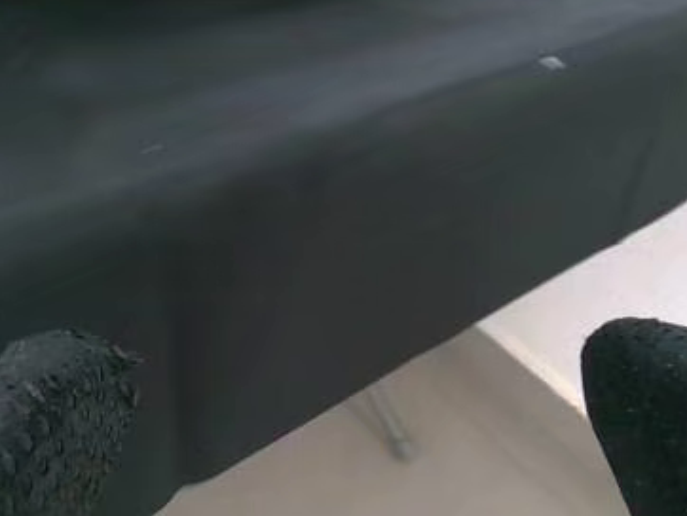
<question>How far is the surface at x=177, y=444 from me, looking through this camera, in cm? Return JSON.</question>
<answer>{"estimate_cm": 23.6}</answer>
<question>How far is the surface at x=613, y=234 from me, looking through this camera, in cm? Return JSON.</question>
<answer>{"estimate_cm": 37.0}</answer>
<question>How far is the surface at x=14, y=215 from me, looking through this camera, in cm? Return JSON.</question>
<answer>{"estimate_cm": 17.1}</answer>
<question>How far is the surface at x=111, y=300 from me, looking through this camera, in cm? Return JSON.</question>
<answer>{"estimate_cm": 19.0}</answer>
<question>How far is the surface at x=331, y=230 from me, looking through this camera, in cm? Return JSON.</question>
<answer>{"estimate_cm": 23.3}</answer>
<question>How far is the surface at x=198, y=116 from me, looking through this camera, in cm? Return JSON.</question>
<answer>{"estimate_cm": 21.0}</answer>
